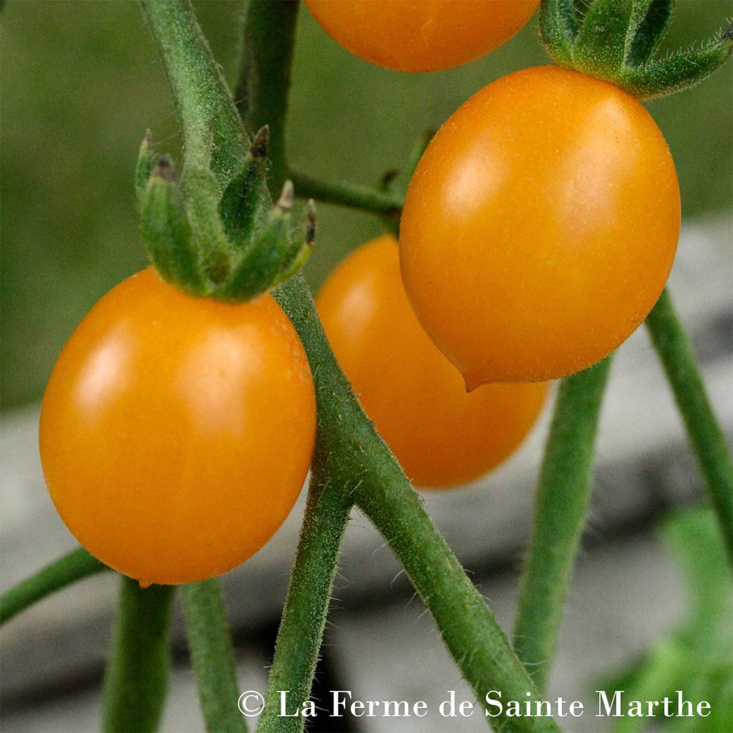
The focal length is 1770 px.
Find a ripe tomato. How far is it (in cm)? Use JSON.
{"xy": [539, 227], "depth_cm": 15.0}
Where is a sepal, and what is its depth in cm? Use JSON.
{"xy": [170, 232], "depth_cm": 14.3}
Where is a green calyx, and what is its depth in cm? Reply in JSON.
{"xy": [220, 225], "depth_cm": 14.6}
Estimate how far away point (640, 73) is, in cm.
15.9
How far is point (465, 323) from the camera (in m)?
0.154
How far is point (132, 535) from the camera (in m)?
0.145
